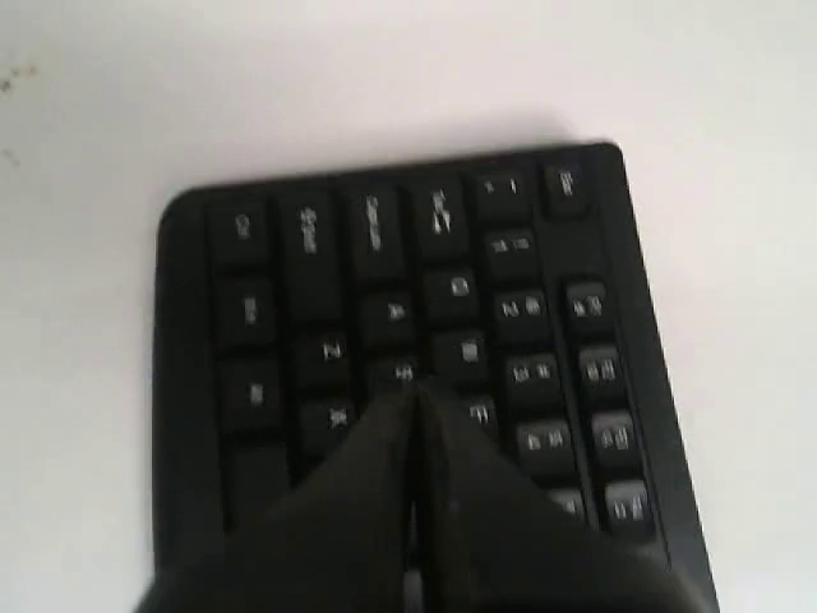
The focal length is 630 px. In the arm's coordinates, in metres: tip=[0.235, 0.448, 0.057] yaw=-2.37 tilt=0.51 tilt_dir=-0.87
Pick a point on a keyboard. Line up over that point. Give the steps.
Keyboard: at (487, 273)
Going straight down, the gripper lands at: (397, 430)
Error right in the picture ≈ 0.023 m
Error up in the picture ≈ 0.045 m
Picture right, in the arm's axes = (cos(yaw), sin(yaw)) = (cos(-2.37), sin(-2.37)) = (-0.717, -0.697)
Picture up, in the arm's axes = (-sin(yaw), cos(yaw)) = (0.697, -0.717)
Move = error right × picture right + error up × picture up = 0.023 × (-0.717, -0.697) + 0.045 × (0.697, -0.717) = (0.015, -0.048) m
New position = tip + move = (0.235, 0.448) + (0.015, -0.048) = (0.250, 0.400) m
Distance to move = √(0.015² + (-0.048)²) = 0.050 m
Lined up before moving (within 0.02 m)? 0.050 ≥ 0.02, so no
